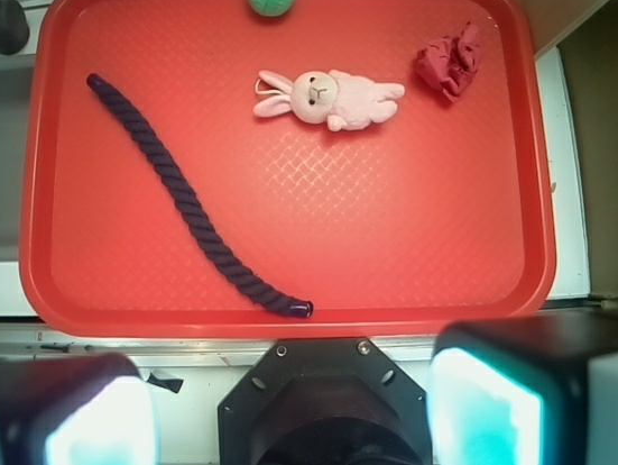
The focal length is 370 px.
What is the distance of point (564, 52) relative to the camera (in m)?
0.308

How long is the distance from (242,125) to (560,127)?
0.267 meters

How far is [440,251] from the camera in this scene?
0.956 ft

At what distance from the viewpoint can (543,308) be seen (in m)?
0.298

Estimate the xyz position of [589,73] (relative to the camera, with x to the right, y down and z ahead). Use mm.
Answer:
(231, -130, 287)

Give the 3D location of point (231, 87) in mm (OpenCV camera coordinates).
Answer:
(-62, -116, 290)

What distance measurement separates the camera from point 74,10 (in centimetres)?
28.7

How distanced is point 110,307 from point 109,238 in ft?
0.172

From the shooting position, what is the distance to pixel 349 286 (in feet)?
0.935

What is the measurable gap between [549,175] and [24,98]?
1.436 ft

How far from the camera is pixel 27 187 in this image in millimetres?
264

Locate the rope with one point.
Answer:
(185, 204)

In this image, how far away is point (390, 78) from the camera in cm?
29.8

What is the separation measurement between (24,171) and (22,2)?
173 millimetres

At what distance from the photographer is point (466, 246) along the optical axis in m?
0.293
